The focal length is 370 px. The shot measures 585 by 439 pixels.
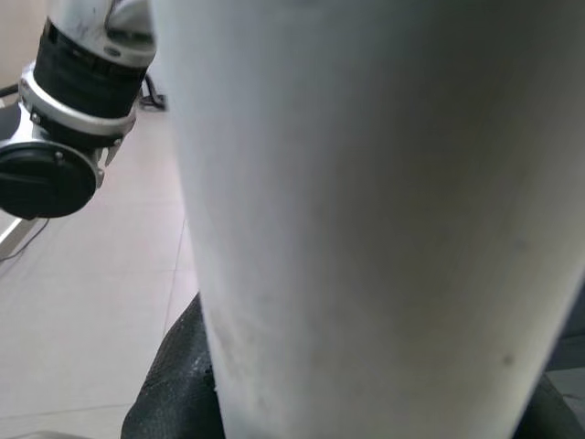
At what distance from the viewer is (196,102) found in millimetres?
52

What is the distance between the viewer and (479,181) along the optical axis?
0.046 metres

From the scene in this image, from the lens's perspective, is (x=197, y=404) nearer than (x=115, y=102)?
Yes

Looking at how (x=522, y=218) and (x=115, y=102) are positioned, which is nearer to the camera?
(x=522, y=218)

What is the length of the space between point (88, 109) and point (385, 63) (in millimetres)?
247

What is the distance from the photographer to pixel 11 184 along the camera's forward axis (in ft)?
0.773

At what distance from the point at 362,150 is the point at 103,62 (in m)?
0.229

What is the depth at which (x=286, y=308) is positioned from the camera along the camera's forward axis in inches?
2.22

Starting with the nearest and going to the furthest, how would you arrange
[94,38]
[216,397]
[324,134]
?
1. [324,134]
2. [216,397]
3. [94,38]

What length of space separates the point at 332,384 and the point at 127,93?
24.0 cm

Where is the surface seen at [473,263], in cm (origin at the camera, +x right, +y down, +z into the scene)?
(2.5, 0.7, 5.1)

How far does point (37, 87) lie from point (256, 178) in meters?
0.249

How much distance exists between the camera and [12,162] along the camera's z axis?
9.00 inches

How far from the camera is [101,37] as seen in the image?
21.0 cm

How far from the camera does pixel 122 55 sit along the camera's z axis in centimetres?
21.9

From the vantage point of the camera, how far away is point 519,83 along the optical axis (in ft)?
0.136

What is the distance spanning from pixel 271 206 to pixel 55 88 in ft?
0.792

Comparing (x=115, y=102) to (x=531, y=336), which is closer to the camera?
(x=531, y=336)

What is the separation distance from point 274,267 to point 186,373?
1.04 inches

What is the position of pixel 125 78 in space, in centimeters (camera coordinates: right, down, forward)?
(-10.5, -8.5, 23.2)

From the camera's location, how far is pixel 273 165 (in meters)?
0.048

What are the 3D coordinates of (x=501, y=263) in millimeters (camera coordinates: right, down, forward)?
(29, 7, 51)

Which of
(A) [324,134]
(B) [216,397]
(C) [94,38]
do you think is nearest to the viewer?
(A) [324,134]
